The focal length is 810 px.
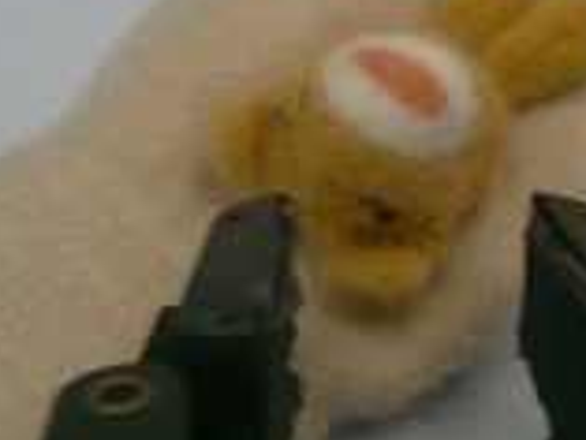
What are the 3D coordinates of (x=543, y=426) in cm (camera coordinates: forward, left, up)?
(12.0, -3.8, -3.1)

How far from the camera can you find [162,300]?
0.117 meters

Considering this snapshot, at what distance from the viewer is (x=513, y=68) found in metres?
0.132

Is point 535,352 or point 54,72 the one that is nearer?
point 535,352

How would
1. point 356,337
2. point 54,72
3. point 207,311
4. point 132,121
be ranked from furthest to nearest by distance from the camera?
point 54,72
point 132,121
point 356,337
point 207,311

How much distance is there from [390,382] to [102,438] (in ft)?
0.194

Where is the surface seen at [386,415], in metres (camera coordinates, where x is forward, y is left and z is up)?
(0.122, -0.014, -0.030)

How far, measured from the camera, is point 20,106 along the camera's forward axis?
166mm

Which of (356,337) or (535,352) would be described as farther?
(356,337)

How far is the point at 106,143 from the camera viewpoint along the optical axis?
13.4 cm

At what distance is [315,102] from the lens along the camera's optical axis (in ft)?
0.381

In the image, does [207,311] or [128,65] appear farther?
[128,65]

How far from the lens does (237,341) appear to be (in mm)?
71

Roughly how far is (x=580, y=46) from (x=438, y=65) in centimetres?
3.2

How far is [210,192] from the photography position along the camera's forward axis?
0.130 metres

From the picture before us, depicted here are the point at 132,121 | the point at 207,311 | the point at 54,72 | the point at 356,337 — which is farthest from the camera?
the point at 54,72

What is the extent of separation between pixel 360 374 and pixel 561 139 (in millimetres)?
51

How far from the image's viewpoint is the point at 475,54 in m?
0.136

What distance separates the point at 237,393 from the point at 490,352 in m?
0.066

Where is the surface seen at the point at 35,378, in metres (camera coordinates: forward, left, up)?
(0.114, 0.035, -0.022)

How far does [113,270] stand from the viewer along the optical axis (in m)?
0.122

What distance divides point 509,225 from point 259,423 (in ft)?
0.185
